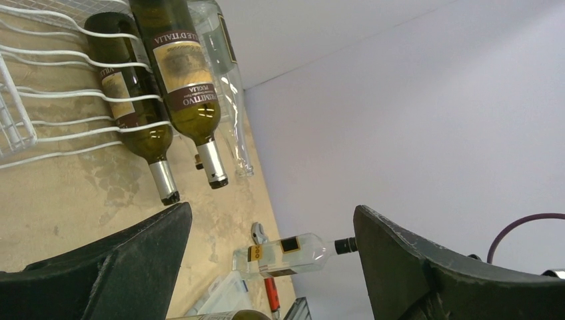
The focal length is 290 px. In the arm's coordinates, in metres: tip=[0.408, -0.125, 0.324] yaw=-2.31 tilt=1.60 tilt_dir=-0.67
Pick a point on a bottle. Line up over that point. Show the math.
Bottle: pixel (183, 76)
Where the gripper would land: left of the image
Gap right in the image ≈ -0.003 m
Gap up in the image ≈ 0.263 m
Image right, in the arm's axes = (cos(yaw), sin(yaw)) = (cos(-2.31), sin(-2.31)) = (-0.674, -0.739)
Image up, in the arm's axes = (-sin(yaw), cos(yaw)) = (0.739, -0.674)
Move = gap right × image right + gap up × image up = -0.003 × (-0.674, -0.739) + 0.263 × (0.739, -0.674) = (0.196, -0.175) m
Target = tip + move = (0.408, -0.125) + (0.196, -0.175) = (0.604, -0.300) m
Distance to move = √(0.196² + (-0.175)²) = 0.263 m
Already lined up (within 0.02 m)? 0.263 ≥ 0.02, so no
